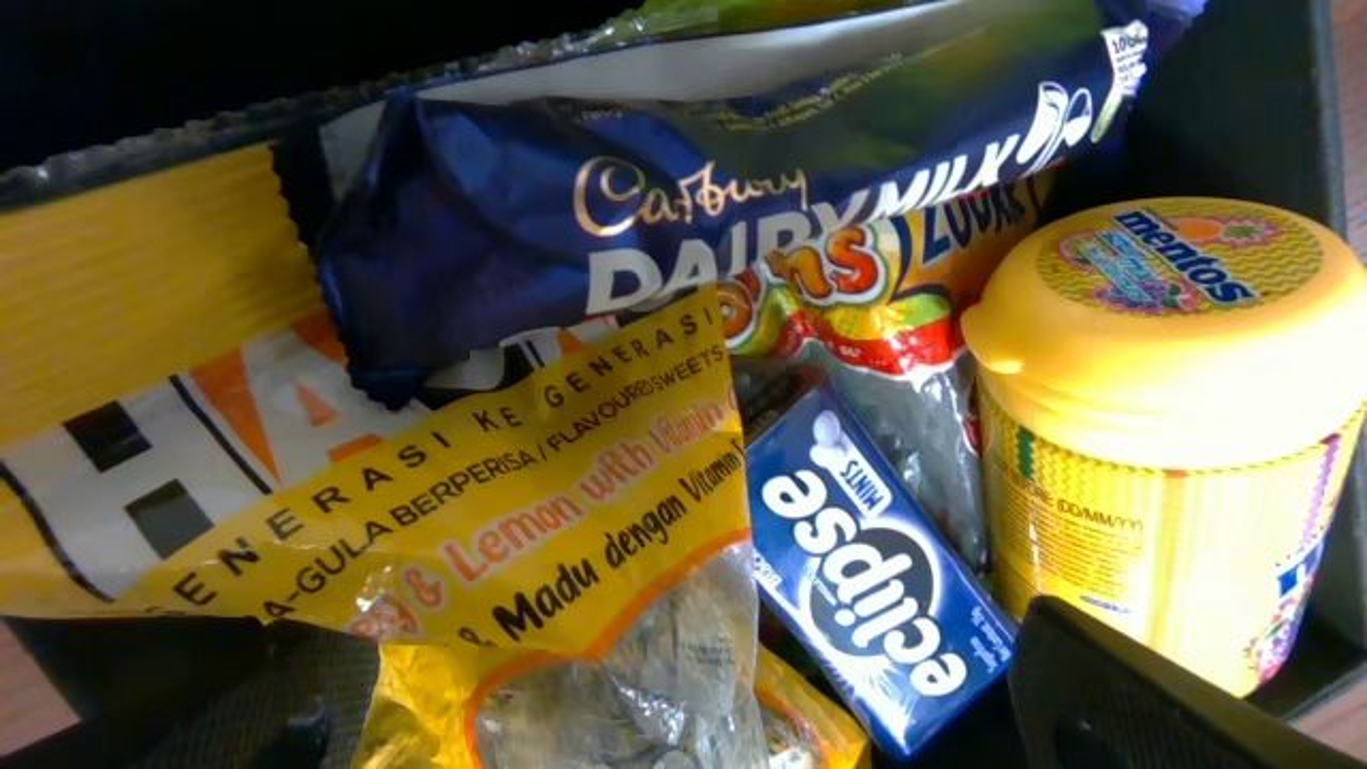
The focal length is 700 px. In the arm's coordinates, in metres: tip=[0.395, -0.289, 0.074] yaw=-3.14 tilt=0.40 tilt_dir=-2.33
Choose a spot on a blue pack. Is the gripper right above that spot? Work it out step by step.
Blue pack: pixel (870, 588)
Where the gripper would land: (681, 631)
Gap right in the image: about 0.045 m
Gap up in the image: about -0.011 m, ignoring height (the point only appears above the landing spot because of the viewpoint)
Image right, in the arm's axes = (cos(yaw), sin(yaw)) = (cos(-3.14), sin(-3.14)) = (-1.000, -0.002)
Image up, in the arm's axes = (-sin(yaw), cos(yaw)) = (0.002, -1.000)
Move = gap right * image right + gap up * image up = 0.045 * (-1.000, -0.002) + (-0.011) * (0.002, -1.000) = (-0.045, 0.011) m
Target = tip + move = (0.395, -0.289) + (-0.045, 0.011) = (0.350, -0.278) m
Length of the move = sqrt((-0.045)^2 + 0.011^2) = 0.046 m
Lined up (within 0.02 m)? 0.046 >= 0.02, so no
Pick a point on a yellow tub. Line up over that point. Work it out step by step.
Yellow tub: pixel (1165, 327)
Where the gripper would land: (681, 631)
Gap right in the image: about 0.069 m
Gap up in the image: about 0.042 m
Image right, in the arm's axes = (cos(yaw), sin(yaw)) = (cos(-3.14), sin(-3.14)) = (-1.000, -0.002)
Image up, in the arm's axes = (-sin(yaw), cos(yaw)) = (0.002, -1.000)
Move = gap right * image right + gap up * image up = 0.069 * (-1.000, -0.002) + 0.042 * (0.002, -1.000) = (-0.069, -0.042) m
Target = tip + move = (0.395, -0.289) + (-0.069, -0.042) = (0.326, -0.331) m
Length of the move = sqrt((-0.069)^2 + (-0.042)^2) = 0.081 m
Lined up before moving (within 0.02 m)? 0.081 >= 0.02, so no
